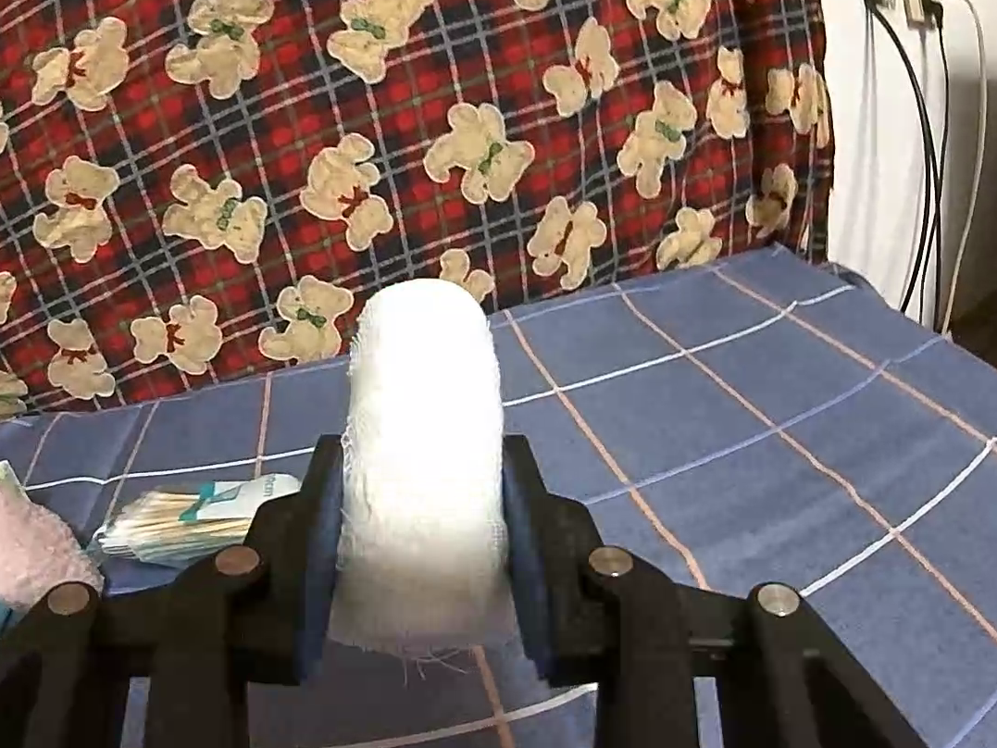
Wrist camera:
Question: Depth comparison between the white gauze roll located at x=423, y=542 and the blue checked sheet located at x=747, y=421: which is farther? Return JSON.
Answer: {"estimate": "blue checked sheet"}

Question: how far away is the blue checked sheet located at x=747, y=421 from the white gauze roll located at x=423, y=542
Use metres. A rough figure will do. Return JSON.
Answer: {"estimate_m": 0.24}

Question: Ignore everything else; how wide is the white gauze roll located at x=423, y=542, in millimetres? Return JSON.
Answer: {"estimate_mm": 31}

